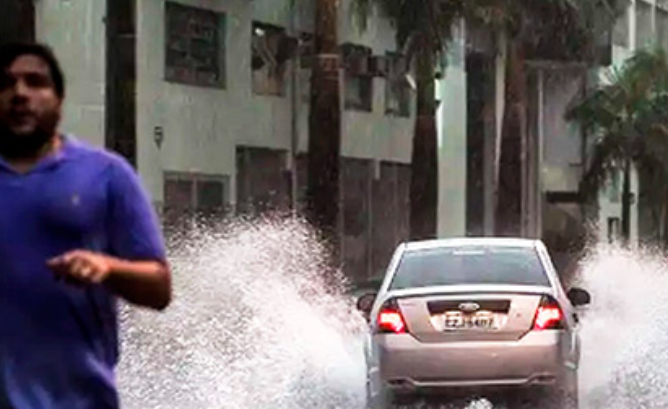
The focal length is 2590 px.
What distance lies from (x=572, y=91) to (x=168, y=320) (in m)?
45.0

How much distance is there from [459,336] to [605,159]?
175 ft

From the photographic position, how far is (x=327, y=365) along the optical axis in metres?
26.8

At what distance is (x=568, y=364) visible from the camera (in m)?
20.1

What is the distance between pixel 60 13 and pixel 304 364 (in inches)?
633

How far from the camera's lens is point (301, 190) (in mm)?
52708

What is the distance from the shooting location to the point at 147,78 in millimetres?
46007

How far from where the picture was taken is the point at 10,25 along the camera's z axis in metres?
31.9

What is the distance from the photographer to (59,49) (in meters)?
42.2

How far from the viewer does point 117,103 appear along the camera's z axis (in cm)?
3262

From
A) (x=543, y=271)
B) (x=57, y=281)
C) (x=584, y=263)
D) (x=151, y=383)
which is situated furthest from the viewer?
(x=584, y=263)

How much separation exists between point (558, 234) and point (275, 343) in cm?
4477

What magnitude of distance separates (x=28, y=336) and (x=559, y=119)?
237 feet

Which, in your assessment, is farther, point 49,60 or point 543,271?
point 543,271

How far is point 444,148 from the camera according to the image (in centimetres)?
6370

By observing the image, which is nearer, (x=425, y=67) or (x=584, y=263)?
(x=425, y=67)

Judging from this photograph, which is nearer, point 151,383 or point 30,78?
point 30,78

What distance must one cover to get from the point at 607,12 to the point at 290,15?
22.5 feet

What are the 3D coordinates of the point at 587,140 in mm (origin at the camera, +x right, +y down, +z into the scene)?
(7681, -1951, 78277)

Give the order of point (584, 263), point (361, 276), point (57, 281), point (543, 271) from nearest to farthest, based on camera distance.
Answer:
1. point (57, 281)
2. point (543, 271)
3. point (361, 276)
4. point (584, 263)

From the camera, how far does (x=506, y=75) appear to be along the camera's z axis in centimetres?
5886

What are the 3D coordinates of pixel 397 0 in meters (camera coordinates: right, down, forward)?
(1.11, -3.58, 45.57)

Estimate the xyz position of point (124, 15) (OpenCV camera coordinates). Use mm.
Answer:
(-2640, -2389, 32944)
